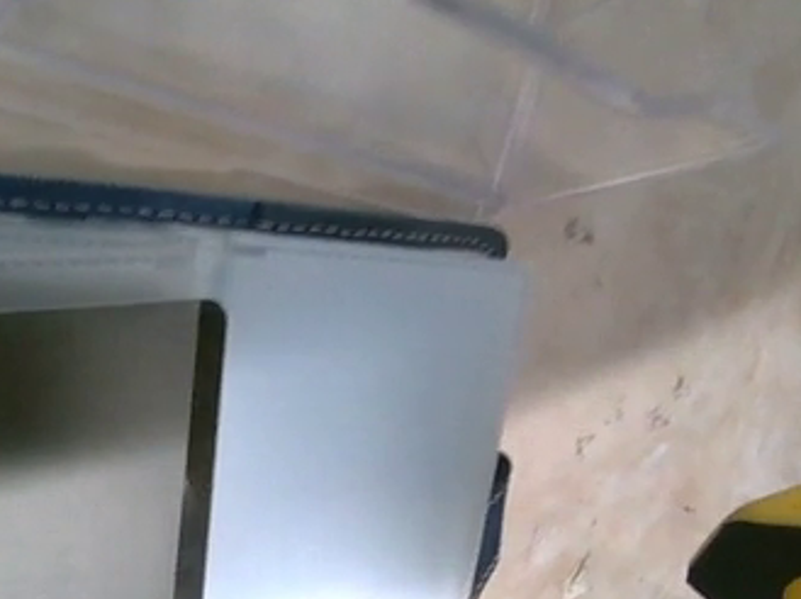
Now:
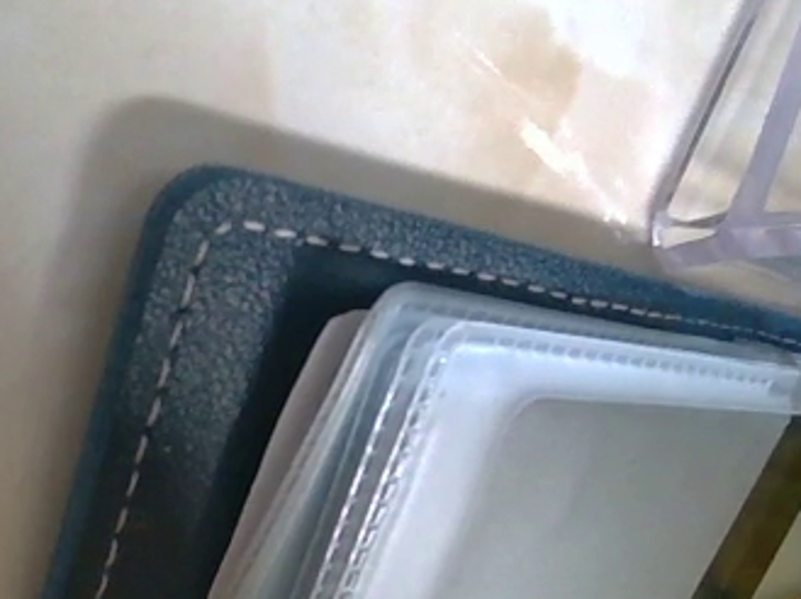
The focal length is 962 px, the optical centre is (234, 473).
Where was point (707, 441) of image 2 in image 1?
[136, 307]
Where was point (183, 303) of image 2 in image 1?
out of view
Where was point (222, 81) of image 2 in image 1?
out of view
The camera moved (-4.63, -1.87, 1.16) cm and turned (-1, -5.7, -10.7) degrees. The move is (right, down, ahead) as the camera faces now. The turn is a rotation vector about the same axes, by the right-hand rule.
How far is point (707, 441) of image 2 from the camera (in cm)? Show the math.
Match in image 1: (136, 307)
Lens distortion: small
Corrected for the turn = (136, 307) rotated by (1, 5.7, 10.7) degrees = (265, 284)
Shift in x = 265 - 707 = -442 px
Pixels from centre = 265 - 234 = 31 px
Depth = (focal length × move right - pixels from centre × move ahead) / shift = (962 × (-4.63) - 31 × 1.16) / (-442) = (-4454.06 - 35.96) / (-442) = -4490.02 / (-442) = 10.2 cm
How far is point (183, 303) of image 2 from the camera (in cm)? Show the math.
Match in image 1: out of view, so can't triangulate
Estimated depth ≈ 6.7 cm
